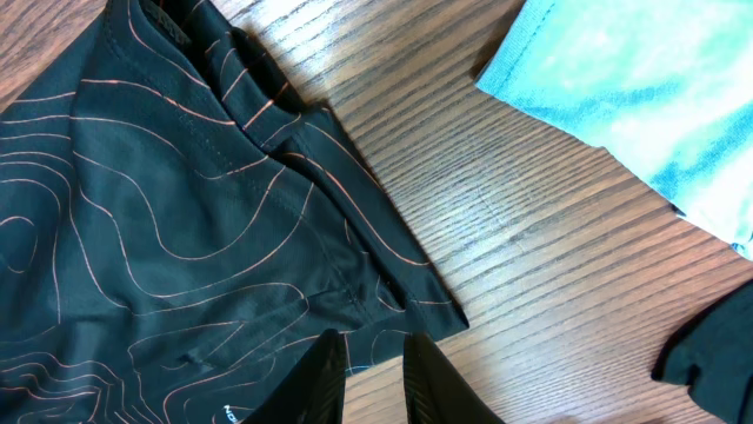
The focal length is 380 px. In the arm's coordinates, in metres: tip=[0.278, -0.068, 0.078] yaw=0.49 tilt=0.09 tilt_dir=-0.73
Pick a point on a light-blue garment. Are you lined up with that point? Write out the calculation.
Light-blue garment: at (626, 70)
Going straight down, the gripper lands at: (368, 195)
Error right in the picture: about 0.095 m
Error up in the picture: about 0.053 m
Picture right, in the arm's axes = (cos(yaw), sin(yaw)) = (cos(0.49), sin(0.49)) = (0.882, 0.471)
Picture up, in the arm's axes = (-sin(yaw), cos(yaw)) = (-0.471, 0.882)
Move = error right * picture right + error up * picture up = 0.095 * (0.882, 0.471) + 0.053 * (-0.471, 0.882) = (0.059, 0.091) m
Goal = tip + move = (0.278, -0.068) + (0.059, 0.091) = (0.337, 0.023) m
Distance to move = sqrt(0.059^2 + 0.091^2) = 0.108 m
Lined up (within 0.02 m)? 0.108 >= 0.02, so no
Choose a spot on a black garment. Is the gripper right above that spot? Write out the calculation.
Black garment: at (207, 240)
Going straight down, the gripper lands at: (368, 195)
Error right in the picture: about -0.075 m
Error up in the picture: about -0.024 m
Picture right, in the arm's axes = (cos(yaw), sin(yaw)) = (cos(0.49), sin(0.49)) = (0.882, 0.471)
Picture up, in the arm's axes = (-sin(yaw), cos(yaw)) = (-0.471, 0.882)
Move = error right * picture right + error up * picture up = -0.075 * (0.882, 0.471) + (-0.024) * (-0.471, 0.882) = (-0.055, -0.056) m
Goal = tip + move = (0.278, -0.068) + (-0.055, -0.056) = (0.223, -0.124) m
Distance to move = sqrt((-0.055)^2 + (-0.056)^2) = 0.078 m
Lined up (within 0.02 m)? 0.078 >= 0.02, so no
